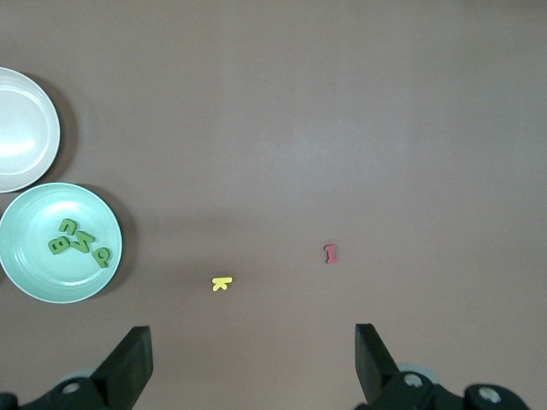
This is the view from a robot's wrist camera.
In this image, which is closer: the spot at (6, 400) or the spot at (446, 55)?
The spot at (6, 400).
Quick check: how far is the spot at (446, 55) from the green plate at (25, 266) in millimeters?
799 millimeters.
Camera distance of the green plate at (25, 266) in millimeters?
577 millimeters.
